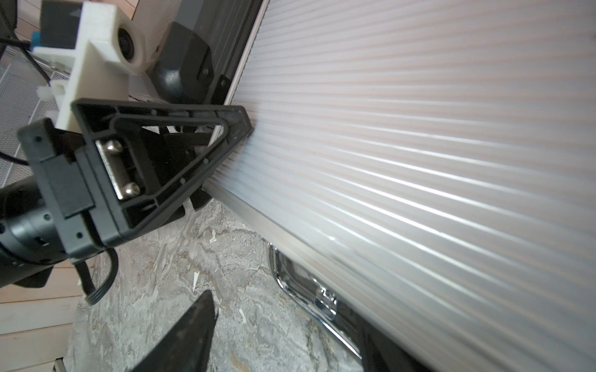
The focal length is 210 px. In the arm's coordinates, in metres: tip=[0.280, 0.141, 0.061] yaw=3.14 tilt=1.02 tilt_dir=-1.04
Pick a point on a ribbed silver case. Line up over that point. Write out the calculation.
Ribbed silver case: at (419, 129)
Going straight down, the gripper lands at: (288, 303)
Gap right in the image ~ 0.064 m
Gap up in the image ~ 0.055 m
Image right, in the arm's axes = (cos(yaw), sin(yaw)) = (cos(3.14), sin(3.14)) = (-1.000, 0.002)
Image up, in the arm's axes = (-sin(yaw), cos(yaw)) = (-0.002, -1.000)
Move = gap right * image right + gap up * image up = 0.064 * (-1.000, 0.002) + 0.055 * (-0.002, -1.000) = (-0.064, -0.055) m
Goal = tip + move = (0.280, 0.141) + (-0.064, -0.055) = (0.216, 0.086) m
Distance to move = sqrt((-0.064)**2 + (-0.055)**2) = 0.084 m
Lined up already (within 0.02 m)? 0.084 >= 0.02, so no
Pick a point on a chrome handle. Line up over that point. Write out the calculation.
Chrome handle: at (300, 291)
Going straight down, the gripper lands at: (288, 303)
Gap right in the image ~ -0.029 m (measured parallel to the ground, though from here the point appears right of the landing spot)
Gap up in the image ~ -0.001 m
Image right, in the arm's axes = (cos(yaw), sin(yaw)) = (cos(3.14), sin(3.14)) = (-1.000, 0.002)
Image up, in the arm's axes = (-sin(yaw), cos(yaw)) = (-0.002, -1.000)
Move = gap right * image right + gap up * image up = -0.029 * (-1.000, 0.002) + (-0.001) * (-0.002, -1.000) = (0.029, 0.001) m
Goal = tip + move = (0.280, 0.141) + (0.029, 0.001) = (0.309, 0.142) m
Distance to move = sqrt(0.029**2 + 0.001**2) = 0.029 m
Lined up already (within 0.02 m)? 0.029 >= 0.02, so no
